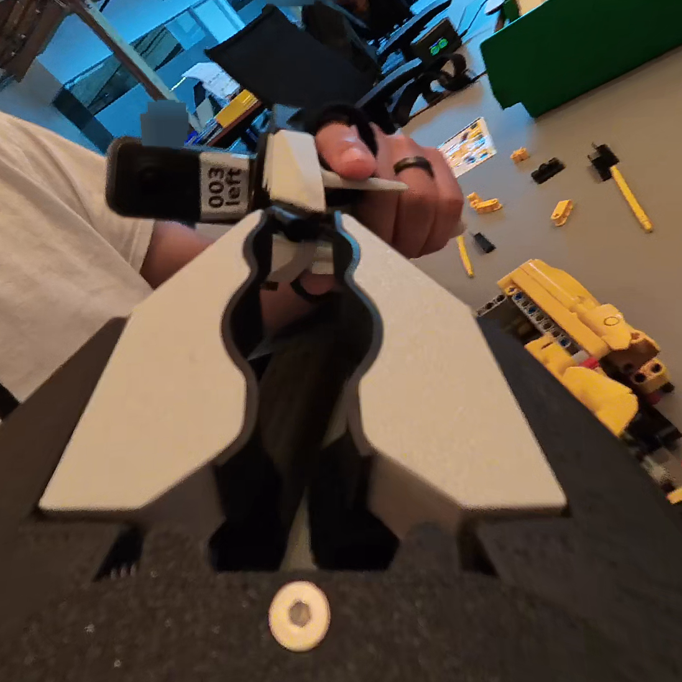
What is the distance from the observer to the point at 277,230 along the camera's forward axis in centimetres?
15.8

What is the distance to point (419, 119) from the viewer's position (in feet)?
2.45

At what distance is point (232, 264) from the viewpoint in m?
0.11

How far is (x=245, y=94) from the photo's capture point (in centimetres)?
328.8

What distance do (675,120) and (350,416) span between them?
0.42 metres

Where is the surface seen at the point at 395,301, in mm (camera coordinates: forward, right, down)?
(100, 10, -9)

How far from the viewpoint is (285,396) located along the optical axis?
42.6cm

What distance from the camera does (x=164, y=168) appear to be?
0.866 feet

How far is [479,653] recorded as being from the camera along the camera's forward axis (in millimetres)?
53

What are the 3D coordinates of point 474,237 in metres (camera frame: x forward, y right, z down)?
(0.431, 0.113, -0.094)

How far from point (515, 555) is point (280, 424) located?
349 mm

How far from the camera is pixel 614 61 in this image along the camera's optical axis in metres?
0.45

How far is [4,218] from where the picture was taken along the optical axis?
0.36 m

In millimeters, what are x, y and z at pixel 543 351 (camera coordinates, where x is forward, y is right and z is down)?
(223, 85, 1)
